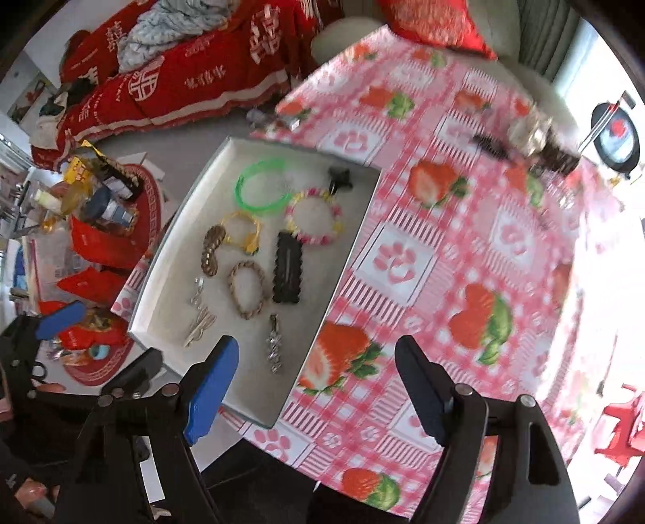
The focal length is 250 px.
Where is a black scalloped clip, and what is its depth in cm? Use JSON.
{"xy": [287, 273], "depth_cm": 25.8}
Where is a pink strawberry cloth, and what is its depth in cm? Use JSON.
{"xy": [469, 273], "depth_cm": 24.6}
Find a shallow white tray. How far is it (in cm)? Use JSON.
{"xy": [164, 313], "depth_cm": 27.1}
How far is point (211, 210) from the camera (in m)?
0.30
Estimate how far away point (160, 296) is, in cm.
27.7
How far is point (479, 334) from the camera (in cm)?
22.9
